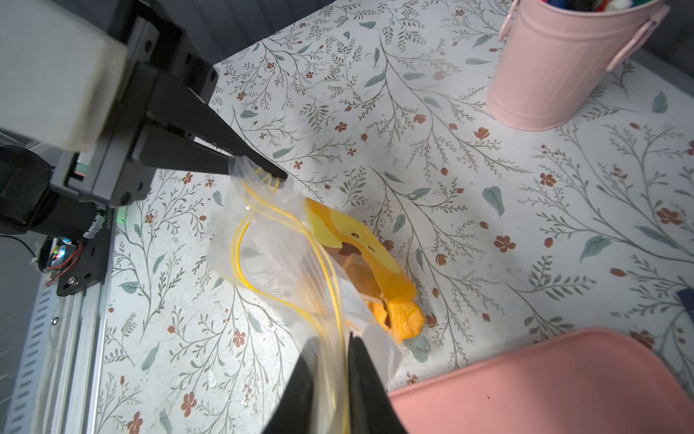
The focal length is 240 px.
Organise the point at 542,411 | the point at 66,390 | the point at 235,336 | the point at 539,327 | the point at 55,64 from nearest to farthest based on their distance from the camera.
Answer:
the point at 55,64
the point at 542,411
the point at 539,327
the point at 235,336
the point at 66,390

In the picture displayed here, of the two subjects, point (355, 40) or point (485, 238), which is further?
point (355, 40)

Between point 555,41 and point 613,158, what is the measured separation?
0.131 metres

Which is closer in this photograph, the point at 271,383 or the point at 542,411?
the point at 542,411

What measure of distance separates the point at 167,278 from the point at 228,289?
3.72 inches

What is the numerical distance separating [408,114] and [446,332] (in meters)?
0.246

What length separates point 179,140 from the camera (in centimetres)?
13.0

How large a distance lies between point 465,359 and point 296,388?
0.196 meters

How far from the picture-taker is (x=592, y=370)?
0.184m

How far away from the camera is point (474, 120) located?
295mm

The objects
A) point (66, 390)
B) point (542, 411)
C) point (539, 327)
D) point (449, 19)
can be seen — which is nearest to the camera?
point (542, 411)

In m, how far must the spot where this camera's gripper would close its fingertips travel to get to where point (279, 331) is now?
0.181

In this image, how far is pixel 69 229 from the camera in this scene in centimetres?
34.3

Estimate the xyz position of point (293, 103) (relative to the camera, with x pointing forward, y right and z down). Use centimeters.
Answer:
(38.5, -6.8, -16.2)

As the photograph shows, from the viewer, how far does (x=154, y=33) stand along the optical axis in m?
0.128

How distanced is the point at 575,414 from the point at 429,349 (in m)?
0.102

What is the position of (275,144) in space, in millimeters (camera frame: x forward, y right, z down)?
(360, -90, -96)

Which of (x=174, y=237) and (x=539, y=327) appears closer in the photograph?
(x=539, y=327)

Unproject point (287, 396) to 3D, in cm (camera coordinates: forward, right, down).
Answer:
(6.7, -1.3, 4.7)

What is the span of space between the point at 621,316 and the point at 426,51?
0.356m

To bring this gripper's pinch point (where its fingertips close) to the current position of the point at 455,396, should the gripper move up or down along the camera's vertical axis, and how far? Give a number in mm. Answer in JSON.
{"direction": "down", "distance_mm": 88}

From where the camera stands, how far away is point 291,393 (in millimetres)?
68

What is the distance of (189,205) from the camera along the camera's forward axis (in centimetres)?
35.4

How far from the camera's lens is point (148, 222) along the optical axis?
0.360 meters

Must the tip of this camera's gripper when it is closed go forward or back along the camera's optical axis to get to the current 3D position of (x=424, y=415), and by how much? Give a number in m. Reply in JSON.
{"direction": "forward", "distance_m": 0.101}

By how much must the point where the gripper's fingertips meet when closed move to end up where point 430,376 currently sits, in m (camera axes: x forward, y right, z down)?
(0.113, 0.080, 0.079)

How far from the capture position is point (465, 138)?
28.9cm
